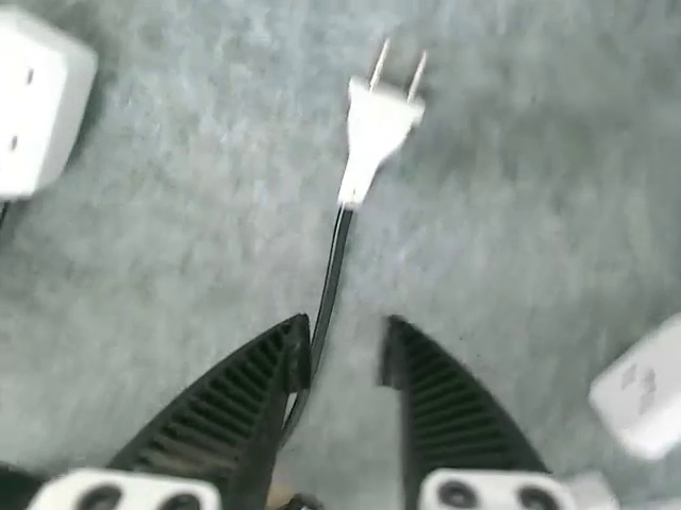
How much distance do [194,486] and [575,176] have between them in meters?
0.154

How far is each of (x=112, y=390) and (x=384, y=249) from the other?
0.463 ft

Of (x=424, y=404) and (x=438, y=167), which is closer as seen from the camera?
(x=424, y=404)

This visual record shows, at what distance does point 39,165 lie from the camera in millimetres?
153

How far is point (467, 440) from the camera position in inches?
3.46

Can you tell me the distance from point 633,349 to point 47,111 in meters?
0.231

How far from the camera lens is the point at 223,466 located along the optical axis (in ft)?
0.263

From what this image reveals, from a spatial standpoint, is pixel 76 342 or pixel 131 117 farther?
pixel 76 342

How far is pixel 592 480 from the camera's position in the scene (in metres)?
0.238

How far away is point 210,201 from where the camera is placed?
6.96 inches

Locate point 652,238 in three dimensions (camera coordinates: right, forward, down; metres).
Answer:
(0.112, 0.179, -0.006)

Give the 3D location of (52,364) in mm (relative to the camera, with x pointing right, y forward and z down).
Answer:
(-132, 213, 49)

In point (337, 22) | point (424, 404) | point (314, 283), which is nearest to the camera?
point (424, 404)

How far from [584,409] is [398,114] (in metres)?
0.158

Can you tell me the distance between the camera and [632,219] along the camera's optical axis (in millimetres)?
176

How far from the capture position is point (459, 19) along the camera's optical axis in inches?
5.86

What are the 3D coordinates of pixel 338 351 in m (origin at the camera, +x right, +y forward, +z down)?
(-0.005, 0.206, 0.041)

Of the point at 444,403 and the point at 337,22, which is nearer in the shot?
the point at 444,403

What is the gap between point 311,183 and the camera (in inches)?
6.81

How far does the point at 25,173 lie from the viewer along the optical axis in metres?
0.154

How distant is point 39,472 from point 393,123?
0.816ft

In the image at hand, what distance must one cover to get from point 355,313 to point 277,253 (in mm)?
41

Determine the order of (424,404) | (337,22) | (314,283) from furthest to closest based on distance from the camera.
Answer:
(314,283) > (337,22) > (424,404)
